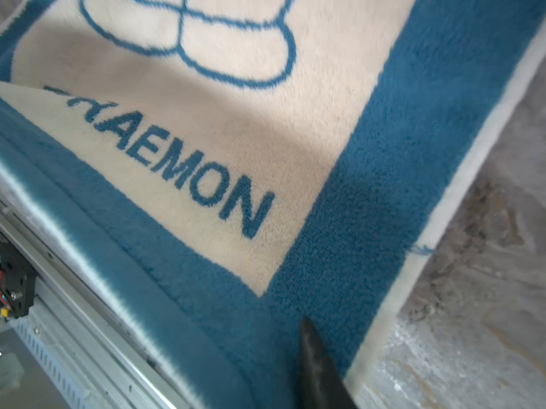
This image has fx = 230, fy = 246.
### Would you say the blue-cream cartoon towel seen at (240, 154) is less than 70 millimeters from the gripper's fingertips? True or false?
False

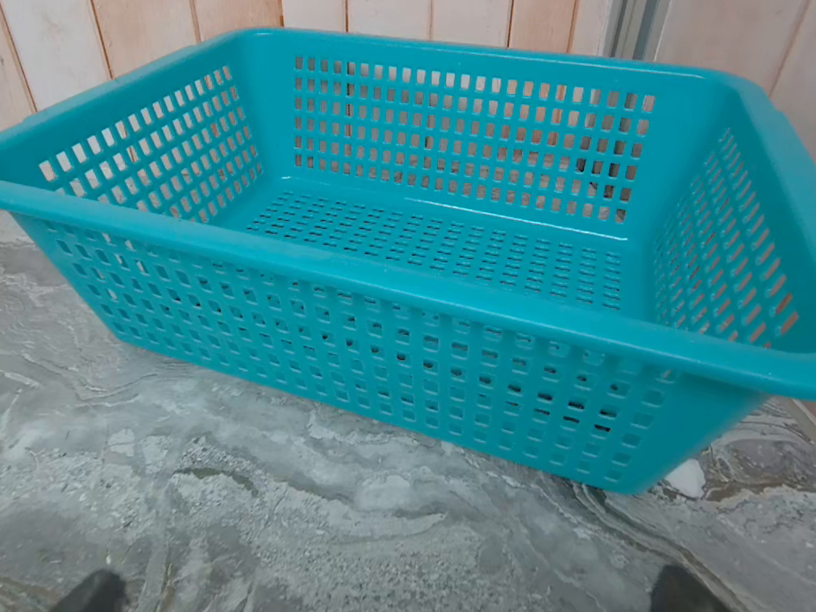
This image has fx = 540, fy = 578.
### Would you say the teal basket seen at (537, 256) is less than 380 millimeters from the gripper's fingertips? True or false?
True

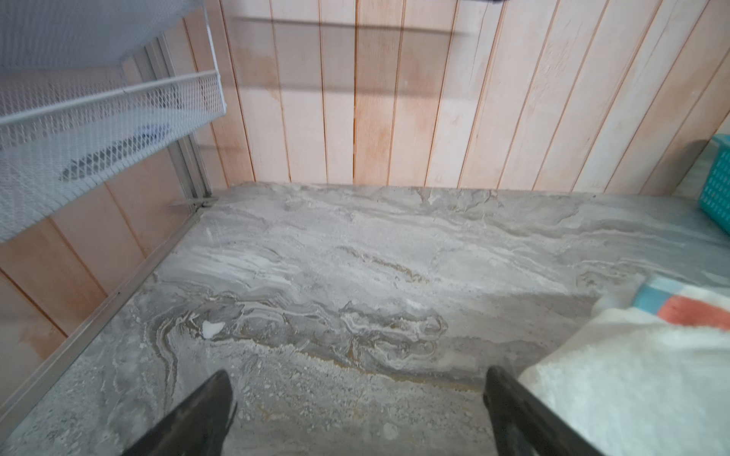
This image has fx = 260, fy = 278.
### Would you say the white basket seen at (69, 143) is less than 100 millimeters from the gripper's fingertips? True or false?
False

